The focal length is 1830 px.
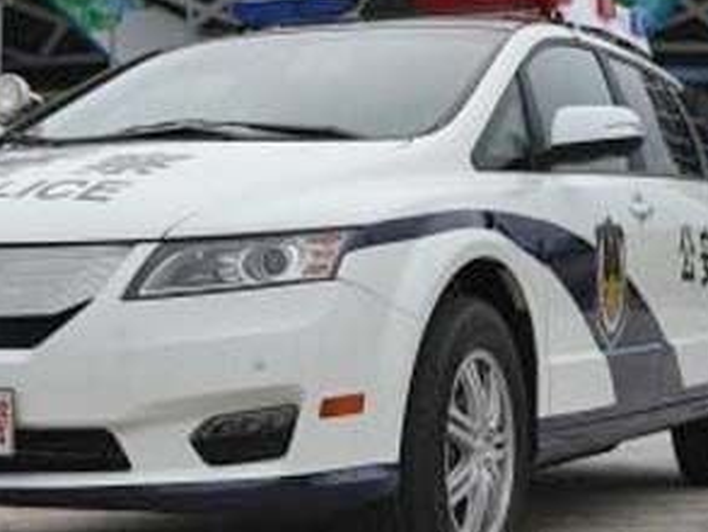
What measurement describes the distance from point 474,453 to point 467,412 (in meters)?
0.11

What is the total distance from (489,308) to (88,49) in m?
56.6

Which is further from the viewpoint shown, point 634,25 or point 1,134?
point 634,25

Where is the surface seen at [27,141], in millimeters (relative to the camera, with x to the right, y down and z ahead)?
(-998, -381, 5583)

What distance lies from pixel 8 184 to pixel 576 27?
2597 mm

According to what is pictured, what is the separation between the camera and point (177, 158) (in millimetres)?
4740

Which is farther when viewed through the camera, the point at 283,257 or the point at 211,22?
the point at 211,22

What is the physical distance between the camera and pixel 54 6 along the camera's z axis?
5392 centimetres

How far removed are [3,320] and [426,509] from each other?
1132 millimetres

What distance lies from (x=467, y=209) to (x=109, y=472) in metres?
1.22

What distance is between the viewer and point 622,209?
600 cm

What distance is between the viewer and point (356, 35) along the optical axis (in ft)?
19.2

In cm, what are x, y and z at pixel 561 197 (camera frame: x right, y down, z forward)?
(63, -21, 549)

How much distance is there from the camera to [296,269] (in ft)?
14.1

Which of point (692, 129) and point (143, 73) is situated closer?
point (143, 73)

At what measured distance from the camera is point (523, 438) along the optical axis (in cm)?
511

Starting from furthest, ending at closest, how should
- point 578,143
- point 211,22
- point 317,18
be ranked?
point 211,22, point 317,18, point 578,143

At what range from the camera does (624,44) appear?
286 inches

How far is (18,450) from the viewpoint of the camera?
4.29 metres

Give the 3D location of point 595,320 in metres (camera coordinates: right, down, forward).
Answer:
(0.75, 0.17, 5.67)

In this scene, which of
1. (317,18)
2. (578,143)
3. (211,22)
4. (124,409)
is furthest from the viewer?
(211,22)

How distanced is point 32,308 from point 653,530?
2687 millimetres

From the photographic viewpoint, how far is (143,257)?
4.25 metres
